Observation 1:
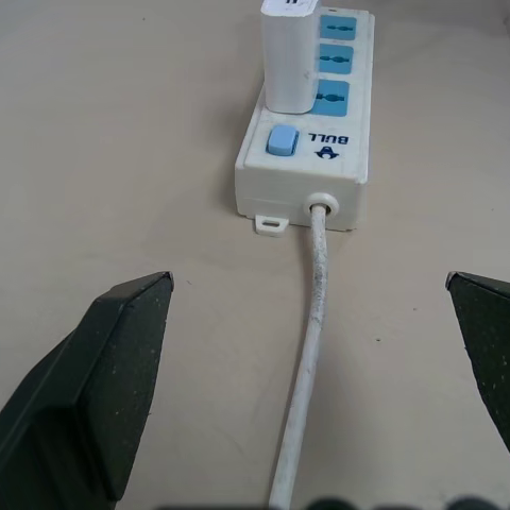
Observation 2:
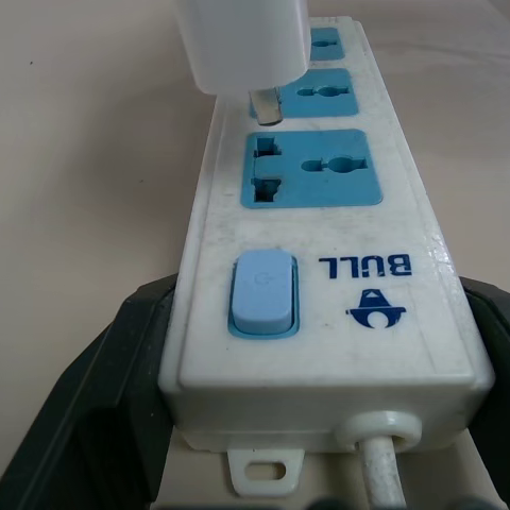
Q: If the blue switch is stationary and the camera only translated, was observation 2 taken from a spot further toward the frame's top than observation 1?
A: yes
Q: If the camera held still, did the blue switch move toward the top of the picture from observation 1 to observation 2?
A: no
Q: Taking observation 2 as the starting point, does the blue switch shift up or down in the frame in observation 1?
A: up
